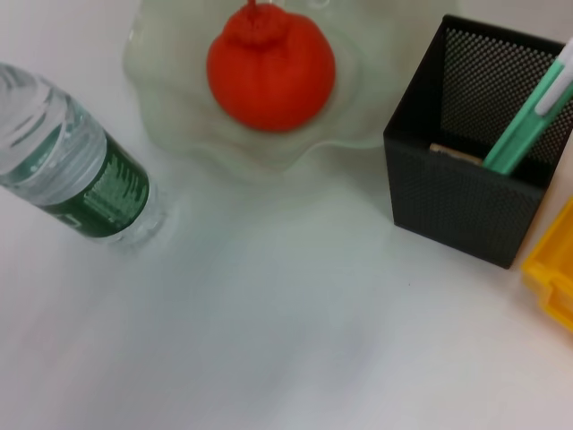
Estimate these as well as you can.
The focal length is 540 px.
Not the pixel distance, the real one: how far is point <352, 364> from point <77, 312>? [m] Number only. 0.184
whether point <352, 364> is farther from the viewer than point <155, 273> No
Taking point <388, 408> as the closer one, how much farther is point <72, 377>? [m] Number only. 0.045
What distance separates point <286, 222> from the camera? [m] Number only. 0.354
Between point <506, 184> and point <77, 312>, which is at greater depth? point <77, 312>
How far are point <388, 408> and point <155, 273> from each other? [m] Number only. 0.169
